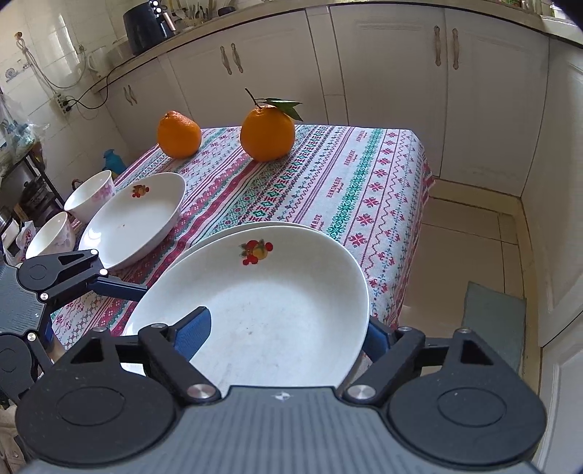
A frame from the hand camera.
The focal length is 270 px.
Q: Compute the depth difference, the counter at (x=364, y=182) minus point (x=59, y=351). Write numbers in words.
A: One hundred forty-three millimetres.
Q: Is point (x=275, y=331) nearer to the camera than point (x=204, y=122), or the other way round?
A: Point (x=275, y=331).
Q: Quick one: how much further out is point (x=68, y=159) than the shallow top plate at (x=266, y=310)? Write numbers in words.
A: One thousand one hundred fifty-nine millimetres.
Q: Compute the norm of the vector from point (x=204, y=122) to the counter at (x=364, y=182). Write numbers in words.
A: One thousand two hundred forty millimetres.
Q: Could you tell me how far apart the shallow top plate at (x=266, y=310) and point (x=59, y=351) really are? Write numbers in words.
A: One hundred eighty-four millimetres.
